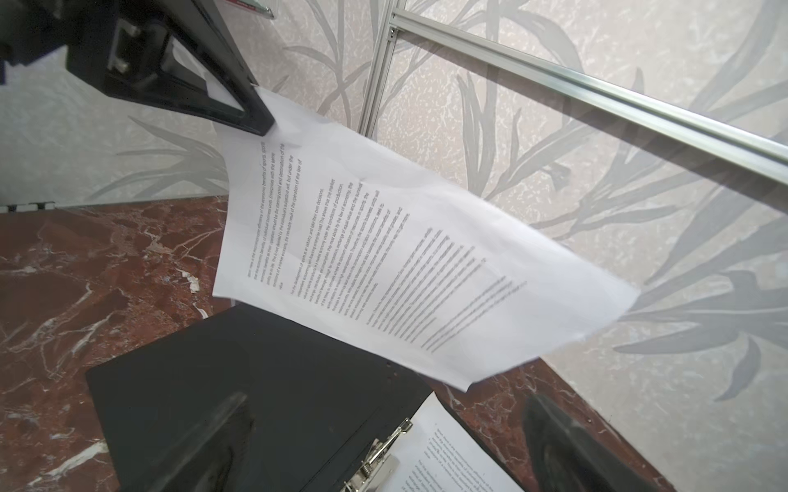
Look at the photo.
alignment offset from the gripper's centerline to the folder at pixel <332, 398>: 2.4 inches to the left, 9.1 inches down
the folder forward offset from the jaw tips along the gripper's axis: 6.8 inches
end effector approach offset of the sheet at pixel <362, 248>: 4.7 inches
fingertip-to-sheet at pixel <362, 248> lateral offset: 0.5 inches to the left
